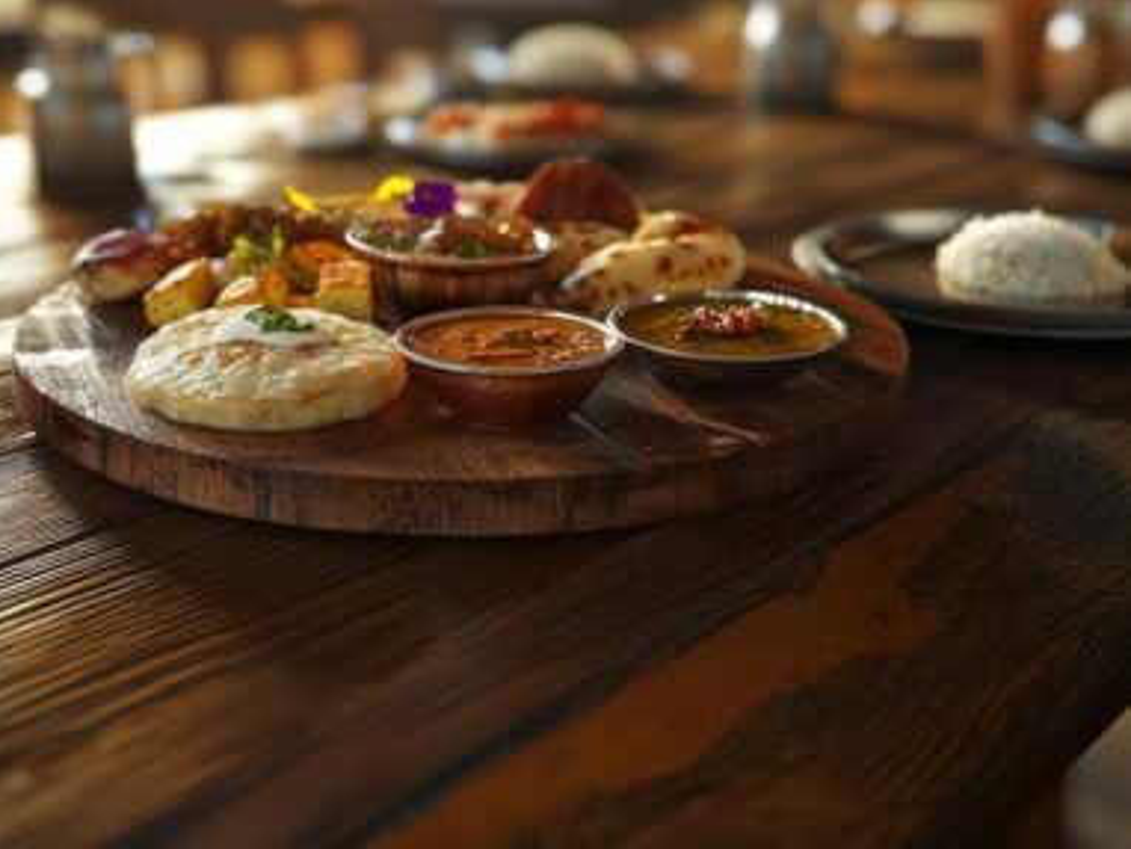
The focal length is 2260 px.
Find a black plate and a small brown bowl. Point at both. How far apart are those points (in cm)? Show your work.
Black plate: at (501, 152), depth ≈ 191.6 cm
Small brown bowl: at (726, 365), depth ≈ 118.2 cm
Gap in the image plane ≈ 21.2 cm
Depth gap = 191.6 - 118.2 = 73.4 cm
Total distance = sqrt(gap in the image plane^2 + depth gap^2) = sqrt(21.2^2 + 73.4^2) = 76.4 cm
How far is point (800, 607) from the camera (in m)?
1.054
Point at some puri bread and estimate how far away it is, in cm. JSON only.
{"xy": [264, 374], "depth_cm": 115.8}
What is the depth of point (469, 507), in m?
1.104
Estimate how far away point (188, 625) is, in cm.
102.7
